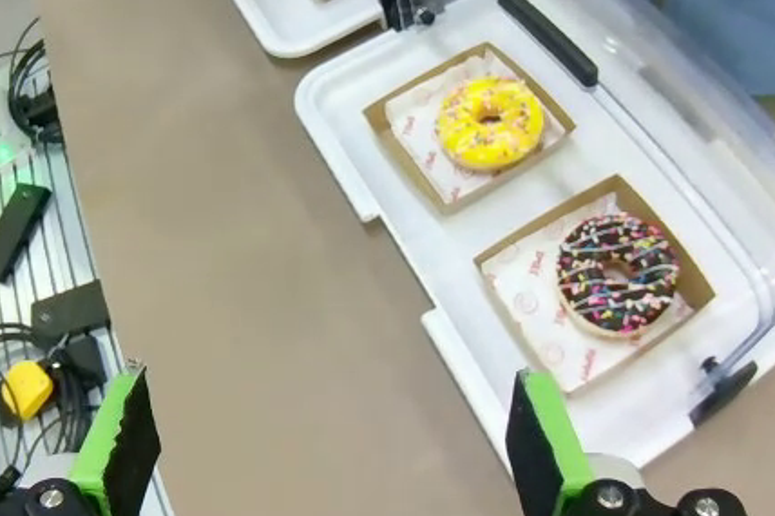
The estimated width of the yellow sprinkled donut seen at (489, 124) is 9.2 cm.
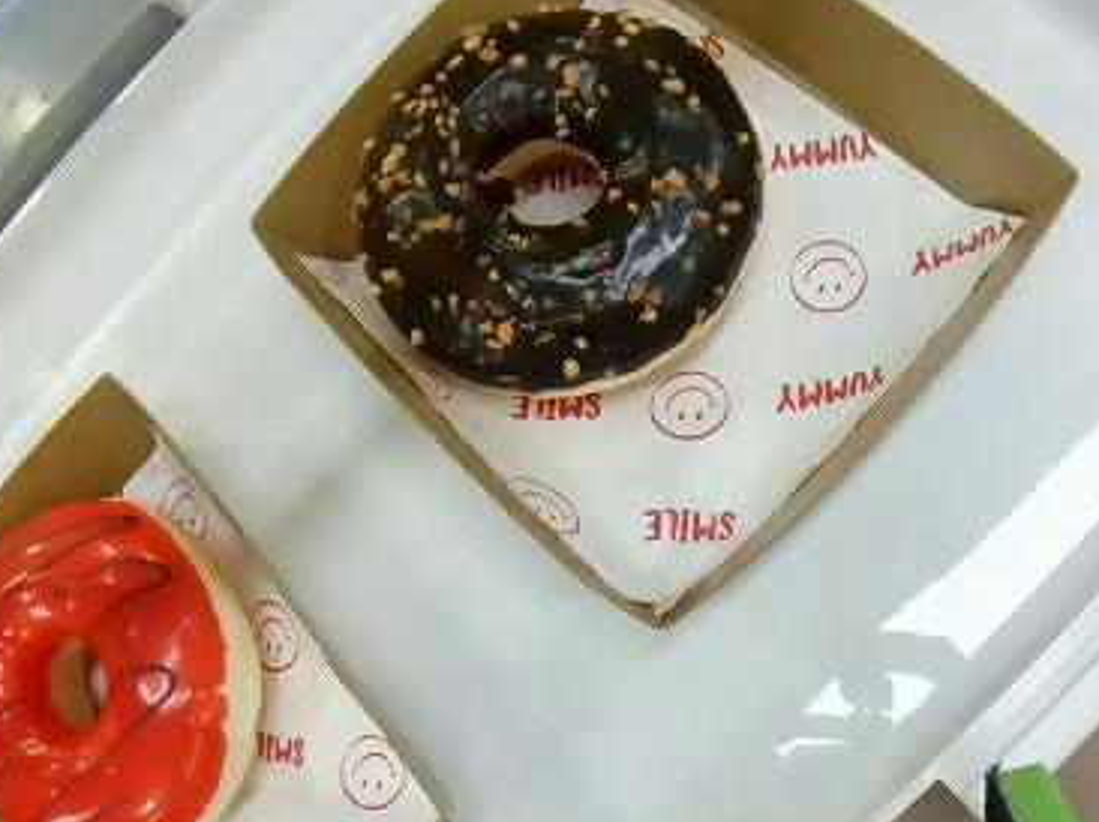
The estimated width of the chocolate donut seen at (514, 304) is 9.2 cm.
